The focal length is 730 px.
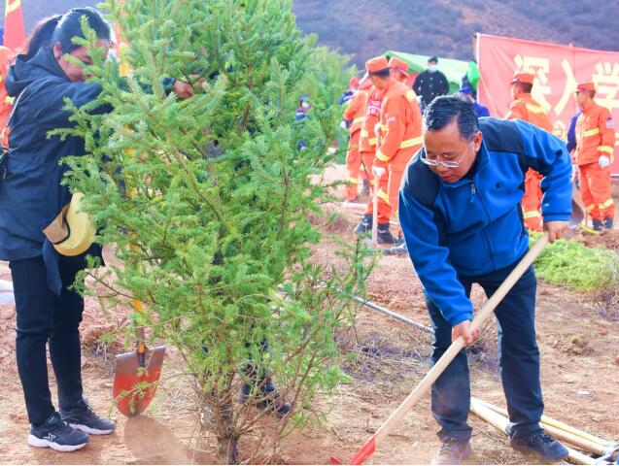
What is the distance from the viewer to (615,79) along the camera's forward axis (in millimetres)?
15242

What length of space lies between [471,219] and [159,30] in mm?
1488

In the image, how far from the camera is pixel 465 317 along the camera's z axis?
9.84ft

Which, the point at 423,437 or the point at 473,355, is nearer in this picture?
the point at 423,437

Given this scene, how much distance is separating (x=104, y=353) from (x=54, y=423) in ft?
4.27

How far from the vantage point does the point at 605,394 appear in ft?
14.2

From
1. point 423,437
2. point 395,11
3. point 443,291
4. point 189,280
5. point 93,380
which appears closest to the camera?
point 189,280

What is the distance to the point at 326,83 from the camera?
2.83m

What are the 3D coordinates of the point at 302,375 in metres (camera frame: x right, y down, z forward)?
(-0.03, 0.56, 2.86)

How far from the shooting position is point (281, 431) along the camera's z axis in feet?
9.63

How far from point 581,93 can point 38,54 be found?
29.2 ft

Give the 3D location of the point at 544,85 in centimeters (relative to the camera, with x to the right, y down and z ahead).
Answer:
(471, -295, 1463)

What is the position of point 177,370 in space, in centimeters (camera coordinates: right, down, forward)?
(-80, 84, 444)

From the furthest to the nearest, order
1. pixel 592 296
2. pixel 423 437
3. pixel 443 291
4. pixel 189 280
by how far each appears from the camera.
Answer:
pixel 592 296
pixel 423 437
pixel 443 291
pixel 189 280

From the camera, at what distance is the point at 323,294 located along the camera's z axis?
114 inches

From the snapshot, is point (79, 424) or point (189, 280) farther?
point (79, 424)

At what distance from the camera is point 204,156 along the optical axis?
2.86 meters

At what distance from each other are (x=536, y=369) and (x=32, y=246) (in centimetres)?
234

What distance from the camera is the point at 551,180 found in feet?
10.8

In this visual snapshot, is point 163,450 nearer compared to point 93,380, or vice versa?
point 163,450

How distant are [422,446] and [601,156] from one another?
786 centimetres

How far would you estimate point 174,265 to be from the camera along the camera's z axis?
2650 millimetres

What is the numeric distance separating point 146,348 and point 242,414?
711 millimetres
